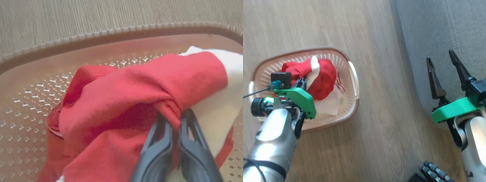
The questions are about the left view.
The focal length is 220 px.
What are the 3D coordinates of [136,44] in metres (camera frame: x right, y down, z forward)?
(0.015, -0.046, 0.223)

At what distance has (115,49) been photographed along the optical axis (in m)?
0.223

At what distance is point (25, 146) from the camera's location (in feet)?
0.860

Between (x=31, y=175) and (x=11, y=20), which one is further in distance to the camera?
(x=11, y=20)

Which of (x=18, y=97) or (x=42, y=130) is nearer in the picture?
(x=18, y=97)

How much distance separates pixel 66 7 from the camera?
392 mm

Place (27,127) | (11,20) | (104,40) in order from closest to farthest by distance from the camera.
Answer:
(104,40) → (27,127) → (11,20)

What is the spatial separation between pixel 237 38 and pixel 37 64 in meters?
0.194

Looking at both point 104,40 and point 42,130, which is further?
point 42,130

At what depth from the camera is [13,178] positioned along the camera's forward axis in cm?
25.0

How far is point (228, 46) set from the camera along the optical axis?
0.219 meters

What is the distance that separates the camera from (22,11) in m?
0.396

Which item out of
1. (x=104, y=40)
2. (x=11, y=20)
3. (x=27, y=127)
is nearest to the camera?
(x=104, y=40)

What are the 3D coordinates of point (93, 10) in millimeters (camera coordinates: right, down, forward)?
(-45, -134, 388)

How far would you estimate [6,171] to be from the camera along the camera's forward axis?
0.241m

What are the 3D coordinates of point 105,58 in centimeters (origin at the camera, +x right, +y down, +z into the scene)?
(-1.5, -3.2, 23.2)

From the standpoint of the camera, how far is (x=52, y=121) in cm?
27.7

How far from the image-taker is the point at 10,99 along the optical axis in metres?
0.228

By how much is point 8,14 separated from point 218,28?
1.101 feet

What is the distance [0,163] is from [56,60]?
0.109m

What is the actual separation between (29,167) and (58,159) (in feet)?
0.096

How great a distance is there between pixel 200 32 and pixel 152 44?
0.168 feet

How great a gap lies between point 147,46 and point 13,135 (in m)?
0.157
